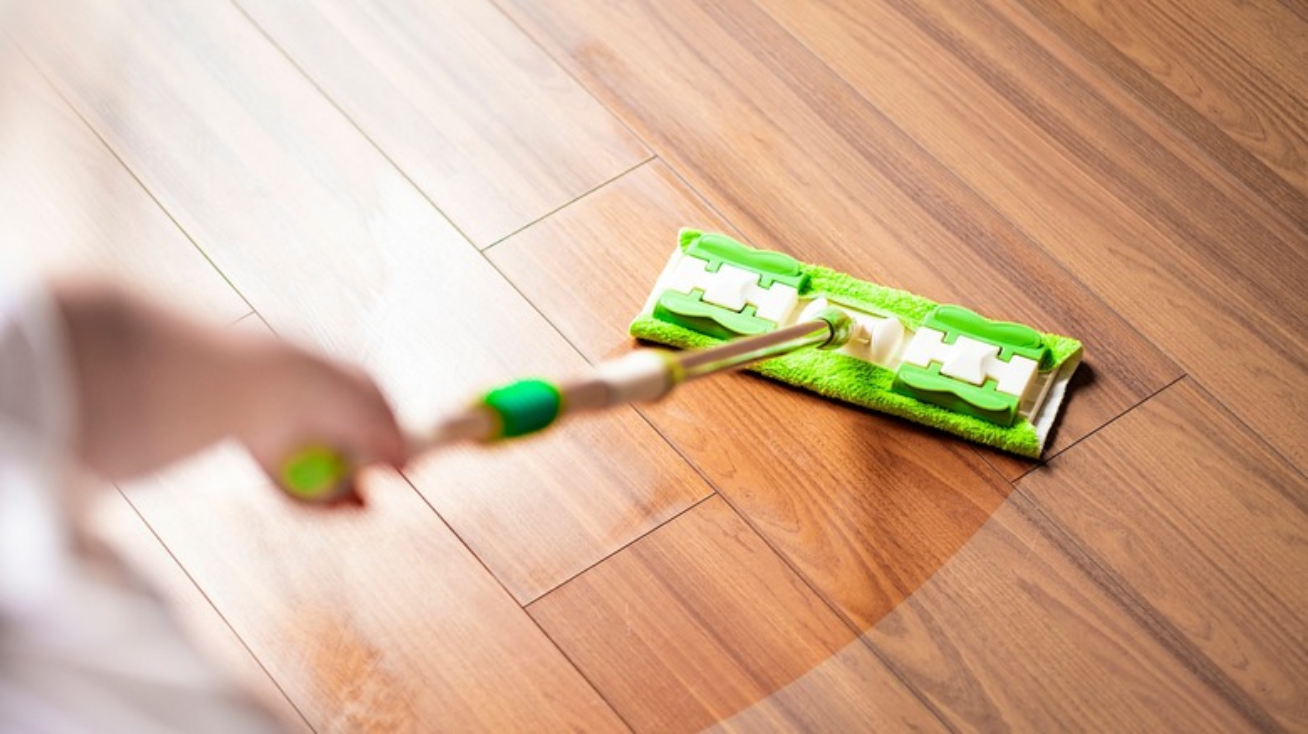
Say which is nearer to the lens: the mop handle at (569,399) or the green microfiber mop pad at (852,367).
mop handle
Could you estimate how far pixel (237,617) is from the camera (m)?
2.0
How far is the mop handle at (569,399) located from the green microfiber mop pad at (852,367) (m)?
0.5
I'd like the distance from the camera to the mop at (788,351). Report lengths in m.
2.1
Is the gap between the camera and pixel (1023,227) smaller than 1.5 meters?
no
